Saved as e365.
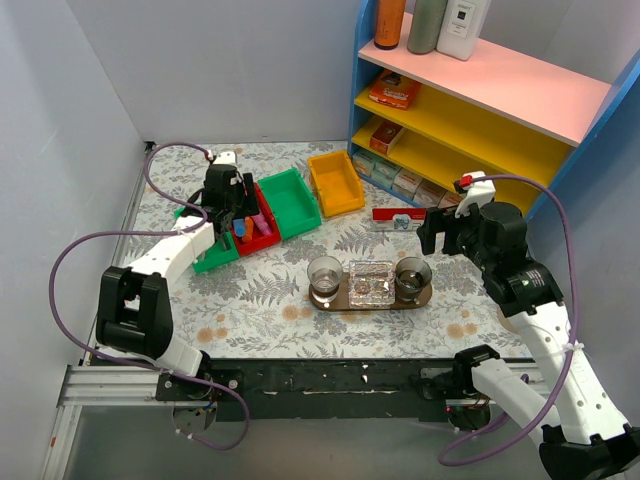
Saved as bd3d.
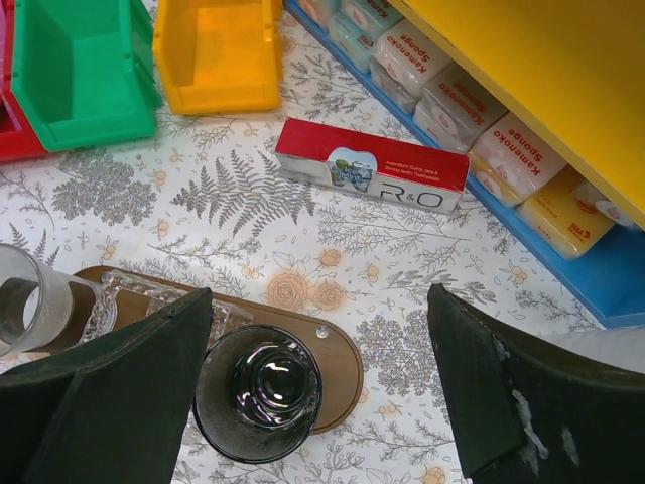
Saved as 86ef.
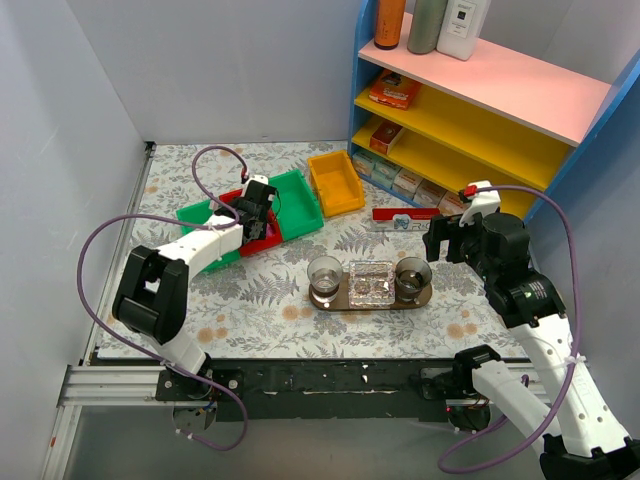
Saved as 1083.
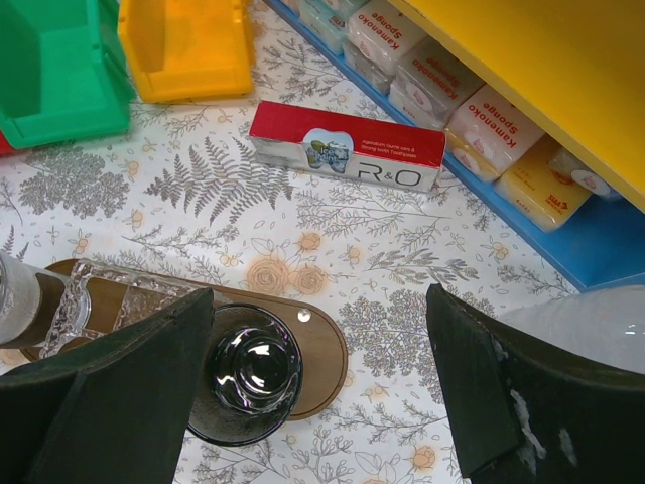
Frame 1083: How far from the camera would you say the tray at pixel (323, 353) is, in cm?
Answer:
About 34.2 cm
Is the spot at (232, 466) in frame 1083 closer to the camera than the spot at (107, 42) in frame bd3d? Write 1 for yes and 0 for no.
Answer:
1
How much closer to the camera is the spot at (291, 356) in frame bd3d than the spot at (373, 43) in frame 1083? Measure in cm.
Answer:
9.9 cm
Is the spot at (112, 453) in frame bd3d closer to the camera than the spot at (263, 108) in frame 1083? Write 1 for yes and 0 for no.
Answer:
1
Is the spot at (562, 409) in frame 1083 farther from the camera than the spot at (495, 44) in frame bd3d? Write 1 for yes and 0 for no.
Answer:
0
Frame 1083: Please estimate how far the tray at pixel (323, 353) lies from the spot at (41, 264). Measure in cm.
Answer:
About 30.2 cm
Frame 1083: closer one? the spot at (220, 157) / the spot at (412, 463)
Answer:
The spot at (412, 463)
